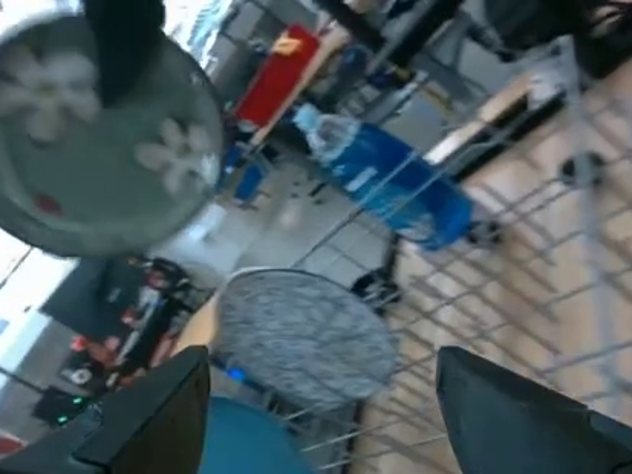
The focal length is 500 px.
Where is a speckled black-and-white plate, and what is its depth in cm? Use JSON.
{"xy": [305, 337], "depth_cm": 56.6}
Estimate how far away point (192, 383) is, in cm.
8.8
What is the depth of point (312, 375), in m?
0.599
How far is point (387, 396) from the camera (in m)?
0.620
